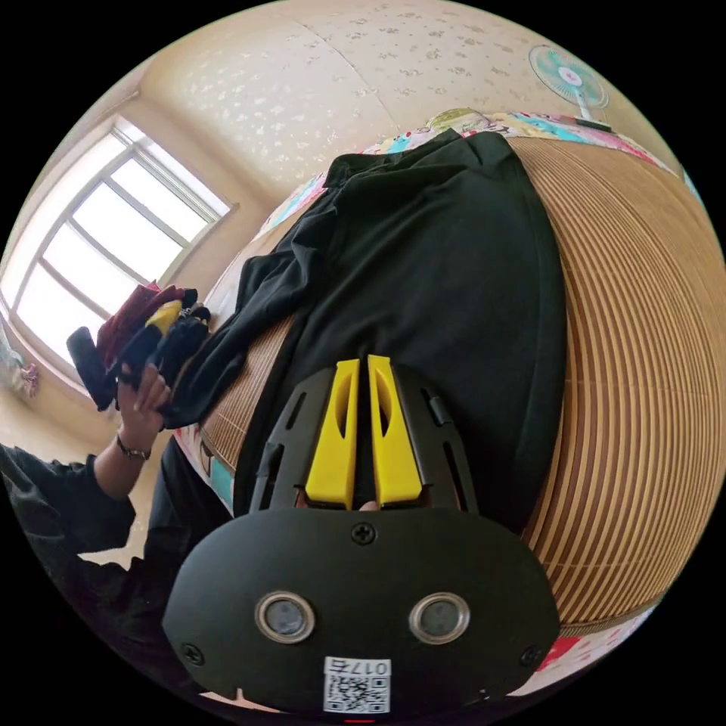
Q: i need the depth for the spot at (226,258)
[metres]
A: about 1.67 m
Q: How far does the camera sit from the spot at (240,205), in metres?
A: about 1.64 m
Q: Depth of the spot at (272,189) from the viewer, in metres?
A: about 1.66 m
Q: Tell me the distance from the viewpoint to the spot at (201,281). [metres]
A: about 1.54 m
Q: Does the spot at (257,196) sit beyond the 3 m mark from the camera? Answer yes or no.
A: no
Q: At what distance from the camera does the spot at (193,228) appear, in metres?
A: about 1.52 m
